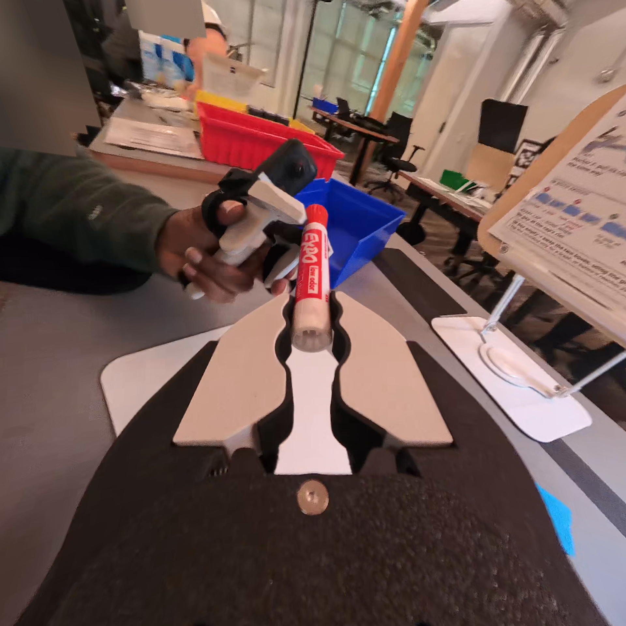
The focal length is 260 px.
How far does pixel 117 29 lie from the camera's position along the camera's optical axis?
6.931 feet

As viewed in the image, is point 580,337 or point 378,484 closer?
point 378,484

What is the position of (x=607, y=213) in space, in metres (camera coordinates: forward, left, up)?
(0.306, -0.344, 0.117)

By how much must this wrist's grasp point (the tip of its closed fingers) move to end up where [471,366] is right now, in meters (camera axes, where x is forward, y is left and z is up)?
(0.259, -0.243, -0.091)

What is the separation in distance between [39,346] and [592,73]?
221.76 inches

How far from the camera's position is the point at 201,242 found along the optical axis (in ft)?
0.789

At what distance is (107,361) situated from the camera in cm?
25.9

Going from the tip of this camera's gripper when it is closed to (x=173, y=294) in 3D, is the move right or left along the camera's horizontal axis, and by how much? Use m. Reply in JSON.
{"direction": "left", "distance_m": 0.185}

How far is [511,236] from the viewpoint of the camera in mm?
376

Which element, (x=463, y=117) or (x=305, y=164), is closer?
(x=305, y=164)

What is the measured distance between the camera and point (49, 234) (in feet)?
0.922

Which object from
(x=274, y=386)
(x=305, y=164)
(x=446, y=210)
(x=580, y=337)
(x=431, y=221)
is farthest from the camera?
(x=431, y=221)

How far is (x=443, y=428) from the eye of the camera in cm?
6.6

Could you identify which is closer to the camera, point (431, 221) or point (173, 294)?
point (173, 294)

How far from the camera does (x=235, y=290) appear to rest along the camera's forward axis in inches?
9.67

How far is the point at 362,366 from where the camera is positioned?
84 mm

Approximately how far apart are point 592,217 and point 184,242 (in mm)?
465

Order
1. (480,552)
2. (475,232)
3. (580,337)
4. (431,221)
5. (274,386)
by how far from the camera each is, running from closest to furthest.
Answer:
(480,552)
(274,386)
(475,232)
(580,337)
(431,221)

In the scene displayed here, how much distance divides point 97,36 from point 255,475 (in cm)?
373.6

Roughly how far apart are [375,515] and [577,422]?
0.508 m

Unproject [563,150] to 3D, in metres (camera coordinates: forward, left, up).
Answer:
(0.350, -0.334, 0.217)

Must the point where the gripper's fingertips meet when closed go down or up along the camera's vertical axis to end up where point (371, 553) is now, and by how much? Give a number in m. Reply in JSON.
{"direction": "down", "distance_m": 0.047}

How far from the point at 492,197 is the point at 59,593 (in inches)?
116.28

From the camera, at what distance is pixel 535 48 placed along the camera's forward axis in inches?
143.78

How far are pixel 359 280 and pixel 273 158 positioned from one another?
29.9cm

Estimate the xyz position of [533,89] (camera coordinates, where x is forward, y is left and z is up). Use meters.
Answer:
(3.766, -3.167, 3.200)

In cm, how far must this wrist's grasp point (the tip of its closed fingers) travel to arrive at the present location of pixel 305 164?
19.9
